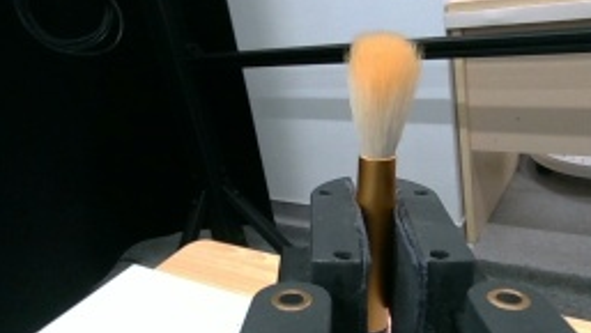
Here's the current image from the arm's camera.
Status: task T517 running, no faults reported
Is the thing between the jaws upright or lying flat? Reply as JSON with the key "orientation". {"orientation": "upright"}
which one closer to camera, the surface at [543, 276] or the brush at [380, 145]? brush at [380, 145]
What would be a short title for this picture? Soft brush in a gripper
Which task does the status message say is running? T517
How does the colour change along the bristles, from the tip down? Orange fading to white
